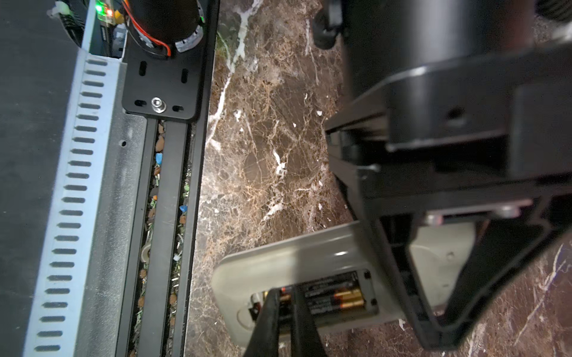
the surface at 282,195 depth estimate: 23.1 cm.
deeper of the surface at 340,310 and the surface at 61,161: The surface at 61,161.
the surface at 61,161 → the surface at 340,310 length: 26.8 cm.
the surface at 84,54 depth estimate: 20.4 cm.
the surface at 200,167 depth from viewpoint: 21.8 cm.
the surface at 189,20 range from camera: 19.7 cm.
